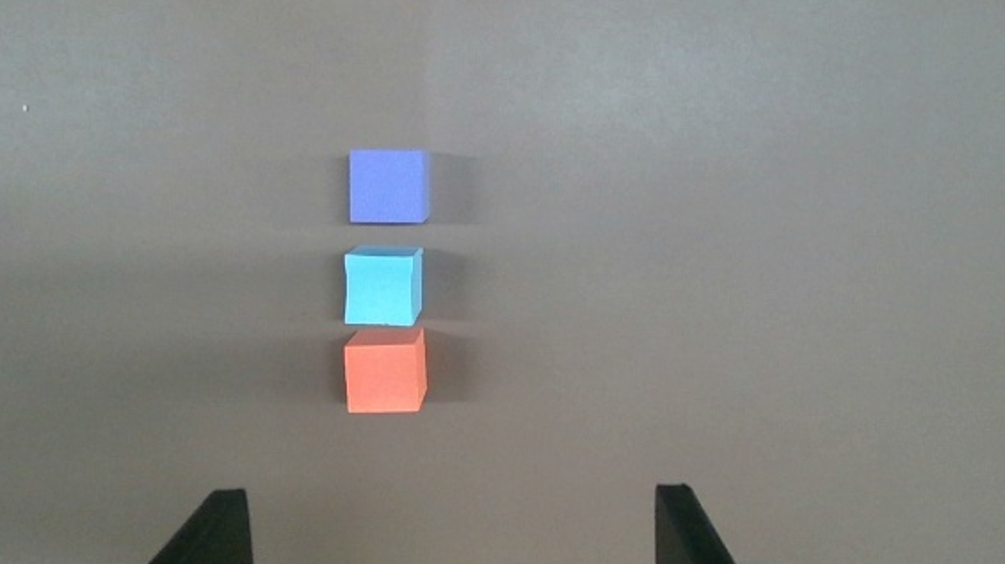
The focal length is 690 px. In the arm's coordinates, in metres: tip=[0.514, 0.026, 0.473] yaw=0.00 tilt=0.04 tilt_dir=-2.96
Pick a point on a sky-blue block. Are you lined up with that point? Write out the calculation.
Sky-blue block: pixel (381, 273)
Going straight down, the gripper lands at: (504, 249)
Offset right in the image ≈ -0.102 m
Offset up in the image ≈ -0.012 m
Image right, in the arm's axes = (cos(yaw), sin(yaw)) = (cos(0.00), sin(0.00)) = (1.000, 0.000)
Image up, in the arm's axes = (-sin(yaw), cos(yaw)) = (0.000, 1.000)
Move = offset right * image right + offset up * image up = -0.102 * (1.000, 0.000) + (-0.012) * (0.000, 1.000) = (-0.102, -0.012) m
Target = tip + move = (0.514, 0.026) + (-0.102, -0.012) = (0.412, 0.014) m
Length of the move = sqrt((-0.102)^2 + (-0.012)^2) = 0.103 m
Lined up (within 0.02 m)? 0.103 >= 0.02, so no
